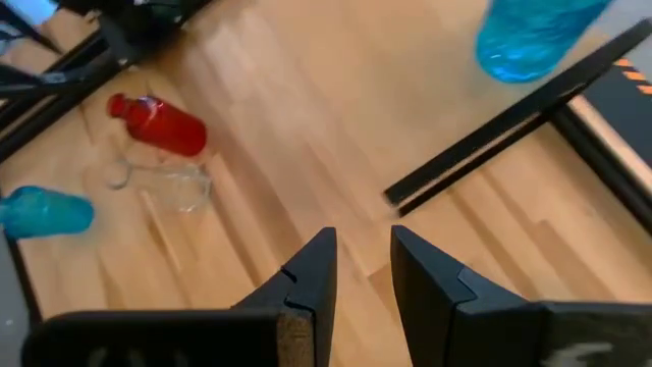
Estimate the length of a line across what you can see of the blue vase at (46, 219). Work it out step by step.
Actual size ≈ 6.3 cm
Edges: (46, 190), (46, 236)
Size in the image = 236 - 190 = 46 px
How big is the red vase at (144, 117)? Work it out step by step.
Actual size ≈ 12.8 cm
Edges: (108, 105), (206, 139)
Size in the image = √((206 - 108)² + (139 - 105)²) = 104 px
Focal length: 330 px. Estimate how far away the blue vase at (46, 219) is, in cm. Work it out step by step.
Distance from the camera = focal length · actual size / size in the image = 330 · 6.3 / 46 = 45.2 cm
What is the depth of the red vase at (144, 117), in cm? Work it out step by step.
Distance from the camera = focal length · actual size / size in the image = 330 · 12.8 / 104 = 40.6 cm
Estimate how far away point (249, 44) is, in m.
0.484
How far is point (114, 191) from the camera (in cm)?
49.7
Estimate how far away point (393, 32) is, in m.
0.281
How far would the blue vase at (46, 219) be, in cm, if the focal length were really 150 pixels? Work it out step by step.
Distance from the camera = focal length · actual size / size in the image = 150 · 6.3 / 46 = 20.5 cm
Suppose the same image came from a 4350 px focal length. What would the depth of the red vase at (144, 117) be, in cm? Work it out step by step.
Distance from the camera = focal length · actual size / size in the image = 4350 · 12.8 / 104 = 535.4 cm
